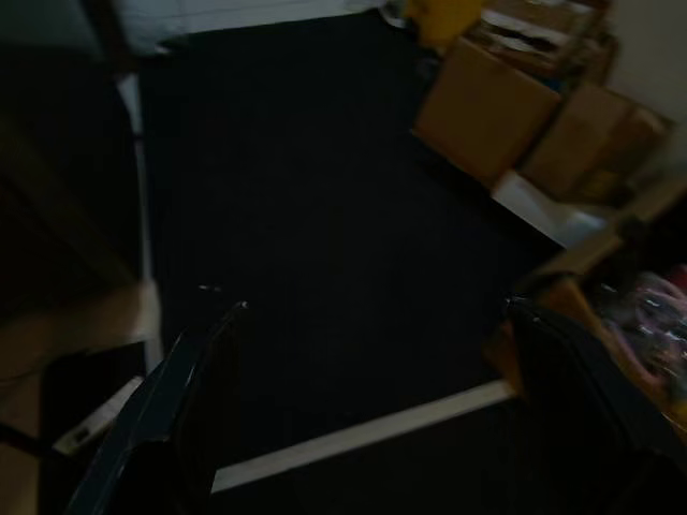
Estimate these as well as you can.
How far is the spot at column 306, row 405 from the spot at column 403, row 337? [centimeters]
Roughly 23.3 cm.
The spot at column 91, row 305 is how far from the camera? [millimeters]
Roughly 913 mm.
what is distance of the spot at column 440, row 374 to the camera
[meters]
Roughly 0.860 m.
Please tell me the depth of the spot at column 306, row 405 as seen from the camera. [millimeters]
Roughly 823 mm.
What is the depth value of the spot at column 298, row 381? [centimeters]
Roughly 84.4 cm.
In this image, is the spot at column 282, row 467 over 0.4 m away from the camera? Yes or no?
Yes.
